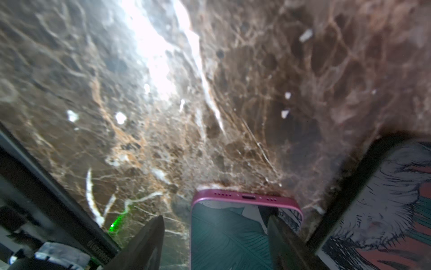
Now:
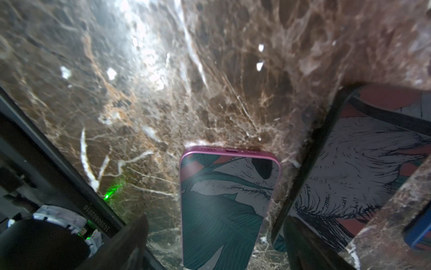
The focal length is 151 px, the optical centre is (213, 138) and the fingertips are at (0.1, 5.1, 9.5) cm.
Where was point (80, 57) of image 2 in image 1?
[88, 101]
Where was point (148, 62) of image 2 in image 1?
[160, 108]
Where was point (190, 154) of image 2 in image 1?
[203, 200]
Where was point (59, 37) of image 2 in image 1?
[66, 82]
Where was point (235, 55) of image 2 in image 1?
[257, 102]
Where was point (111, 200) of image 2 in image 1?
[117, 235]
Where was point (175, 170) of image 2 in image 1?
[185, 211]
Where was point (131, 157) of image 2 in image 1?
[138, 197]
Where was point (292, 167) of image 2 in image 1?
[315, 213]
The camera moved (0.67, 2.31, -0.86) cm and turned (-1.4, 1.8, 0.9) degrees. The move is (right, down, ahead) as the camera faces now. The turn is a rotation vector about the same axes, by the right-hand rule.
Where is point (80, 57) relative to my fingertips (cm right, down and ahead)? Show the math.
Match in image 1: (88, 101)
Lens distortion: small
Corrected for the turn = (88, 101) rotated by (1.4, -1.8, -0.9) degrees = (78, 98)
Shift in y = 98 − 57 = 41 px
Pixels from centre = 98 − 138 = -40 px
Depth = (focal length × move down − pixels from centre × move ahead) / shift = (151 × 2.31 − (-40) × (-0.86)) / 41 = (348.81 − 34.4) / 41 = 314.41 / 41 = 7.7 cm
Right of the camera ≈ -6.8 cm
Down from the camera ≈ -3.9 cm
From the fingertips = (right, down, depth) − fingertips = (-6.8, -3.9, 7.7) − (0.1, 5.1, 9.5) = (-6.9, -9.0, -1.8) cm
Between the fingers? no
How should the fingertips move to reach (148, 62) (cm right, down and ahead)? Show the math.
Match in image 1: (160, 108)
Lens distortion: small, but non-square pixels can throw off triangulation
Depth by eye ≈ 8.2 cm
Right of the camera ≈ -3.5 cm
Down from the camera ≈ -3.8 cm
From the fingertips = (right, down, depth) − fingertips = (-3.5, -3.8, 8.2) − (0.1, 5.1, 9.5) = (-3.6, -8.9, -1.3) cm
Between the fingers? no
